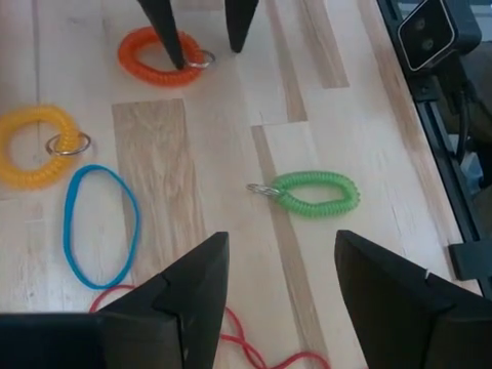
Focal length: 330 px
Q: If this picture were rotated 180 degrees, would the orange coil at (141,39) end up to the left or right of the green coil at (332,208)?
A: right
Q: If the arms must not cross, with one working from the image's left and the other from its right, which object goes to the left arm, the green coil at (332,208) or the yellow-orange coil at (27,179)?
A: the yellow-orange coil
Q: Suppose the lens faces north horizontally: is the yellow-orange coil at (27,179) more to the west or east of the image centre?
A: west
